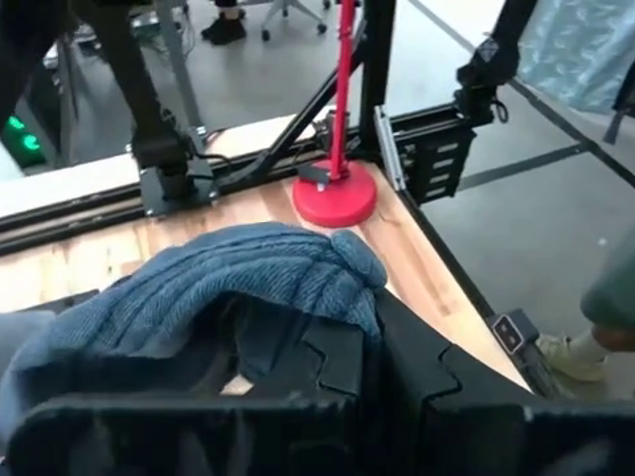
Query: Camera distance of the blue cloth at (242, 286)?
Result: Approx. 96 millimeters
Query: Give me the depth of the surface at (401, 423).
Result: Approx. 73 millimeters
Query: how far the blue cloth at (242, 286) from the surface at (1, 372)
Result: Approx. 354 millimeters
